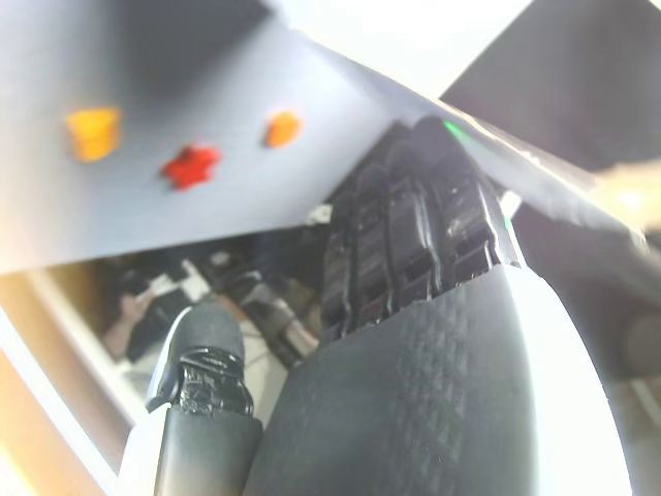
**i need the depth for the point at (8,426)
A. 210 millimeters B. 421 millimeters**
B.

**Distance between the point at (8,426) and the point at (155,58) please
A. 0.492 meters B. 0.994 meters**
A.

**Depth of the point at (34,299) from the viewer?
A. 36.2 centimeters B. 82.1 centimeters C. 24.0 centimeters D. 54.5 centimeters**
D.

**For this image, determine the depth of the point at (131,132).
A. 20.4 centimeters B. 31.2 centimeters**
B.

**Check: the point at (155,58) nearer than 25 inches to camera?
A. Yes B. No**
A.

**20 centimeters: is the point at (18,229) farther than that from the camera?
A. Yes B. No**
A.

